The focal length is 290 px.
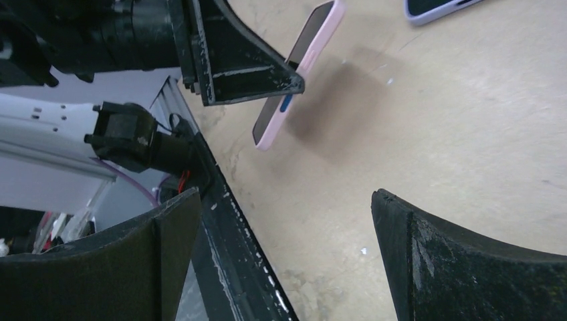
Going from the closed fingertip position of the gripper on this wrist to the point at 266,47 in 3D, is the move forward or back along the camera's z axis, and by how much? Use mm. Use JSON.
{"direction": "forward", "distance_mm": 78}

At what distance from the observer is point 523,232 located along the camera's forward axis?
186 millimetres

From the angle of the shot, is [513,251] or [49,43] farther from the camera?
[49,43]

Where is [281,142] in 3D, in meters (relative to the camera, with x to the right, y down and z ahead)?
(-0.009, -0.029, 0.368)

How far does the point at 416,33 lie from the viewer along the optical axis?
28.0 cm

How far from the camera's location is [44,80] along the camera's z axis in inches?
9.58

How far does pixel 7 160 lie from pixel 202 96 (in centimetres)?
84.5

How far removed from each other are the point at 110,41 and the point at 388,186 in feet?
0.815

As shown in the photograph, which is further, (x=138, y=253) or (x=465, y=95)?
(x=465, y=95)

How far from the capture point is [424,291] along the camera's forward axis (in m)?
0.093

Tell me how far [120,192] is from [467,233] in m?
0.751

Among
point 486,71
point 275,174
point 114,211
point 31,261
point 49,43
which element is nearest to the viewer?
point 31,261

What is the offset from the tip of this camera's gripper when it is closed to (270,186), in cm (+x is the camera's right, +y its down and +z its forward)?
(-2.1, 1.1, 20.9)

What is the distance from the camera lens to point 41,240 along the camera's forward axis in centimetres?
125.3

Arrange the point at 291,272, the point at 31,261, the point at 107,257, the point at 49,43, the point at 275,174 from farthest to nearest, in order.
the point at 275,174 → the point at 291,272 → the point at 49,43 → the point at 107,257 → the point at 31,261

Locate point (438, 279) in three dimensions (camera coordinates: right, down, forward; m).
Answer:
(0.044, 0.034, 0.084)

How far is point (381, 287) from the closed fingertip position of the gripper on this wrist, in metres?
0.144

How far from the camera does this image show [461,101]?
235 mm

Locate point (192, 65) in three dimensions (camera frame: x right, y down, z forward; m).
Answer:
(-0.074, -0.076, 0.220)

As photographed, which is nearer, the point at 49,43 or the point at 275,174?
the point at 49,43

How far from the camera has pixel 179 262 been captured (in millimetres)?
121

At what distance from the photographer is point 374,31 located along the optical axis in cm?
31.6

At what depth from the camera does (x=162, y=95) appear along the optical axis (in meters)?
0.694

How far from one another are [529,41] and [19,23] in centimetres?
37.9

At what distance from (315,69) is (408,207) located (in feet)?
0.937

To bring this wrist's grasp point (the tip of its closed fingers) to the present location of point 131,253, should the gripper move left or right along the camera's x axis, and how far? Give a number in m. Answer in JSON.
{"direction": "left", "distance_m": 0.044}

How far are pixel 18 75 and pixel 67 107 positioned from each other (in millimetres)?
170
